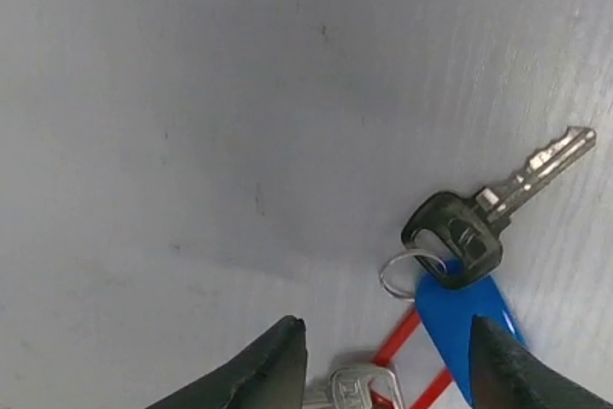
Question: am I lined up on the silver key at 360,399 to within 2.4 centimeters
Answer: No

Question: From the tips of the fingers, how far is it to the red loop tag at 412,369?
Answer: Approx. 0.031 meters

